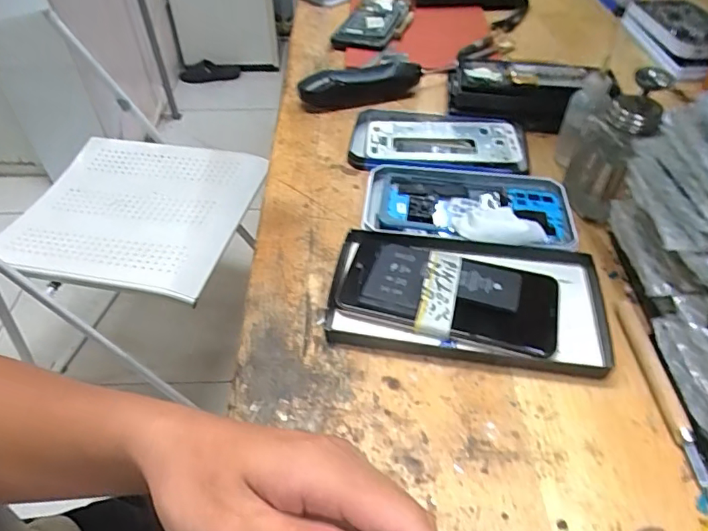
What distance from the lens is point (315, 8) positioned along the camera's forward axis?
0.670m

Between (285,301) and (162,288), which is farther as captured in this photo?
(162,288)

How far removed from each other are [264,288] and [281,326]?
38 mm

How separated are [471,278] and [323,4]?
474 millimetres

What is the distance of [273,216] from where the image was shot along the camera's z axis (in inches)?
17.45

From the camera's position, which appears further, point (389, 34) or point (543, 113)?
point (389, 34)

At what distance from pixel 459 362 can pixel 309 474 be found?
0.527ft

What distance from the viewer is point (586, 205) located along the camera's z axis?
0.437 metres

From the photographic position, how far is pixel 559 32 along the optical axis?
0.614 meters

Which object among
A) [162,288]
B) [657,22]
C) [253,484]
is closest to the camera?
[253,484]

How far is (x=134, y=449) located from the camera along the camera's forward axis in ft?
0.806

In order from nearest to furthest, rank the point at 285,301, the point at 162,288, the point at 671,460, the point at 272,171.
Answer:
1. the point at 671,460
2. the point at 285,301
3. the point at 272,171
4. the point at 162,288

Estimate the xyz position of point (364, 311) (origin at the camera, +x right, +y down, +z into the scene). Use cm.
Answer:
(0.8, 3.3, 35.9)

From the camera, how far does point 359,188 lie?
1.530ft

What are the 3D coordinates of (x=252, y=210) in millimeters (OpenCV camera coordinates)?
(-295, -159, 1470)

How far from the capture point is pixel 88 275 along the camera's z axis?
758 mm

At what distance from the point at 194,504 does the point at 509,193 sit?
0.357 meters

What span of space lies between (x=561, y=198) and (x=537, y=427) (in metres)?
0.220

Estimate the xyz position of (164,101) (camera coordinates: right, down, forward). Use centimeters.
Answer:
(-64.7, -55.9, 171.9)

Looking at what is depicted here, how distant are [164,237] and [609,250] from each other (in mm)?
658

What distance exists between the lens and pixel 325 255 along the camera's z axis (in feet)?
1.349

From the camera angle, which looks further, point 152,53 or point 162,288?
point 152,53

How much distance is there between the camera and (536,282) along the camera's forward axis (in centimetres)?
37.2
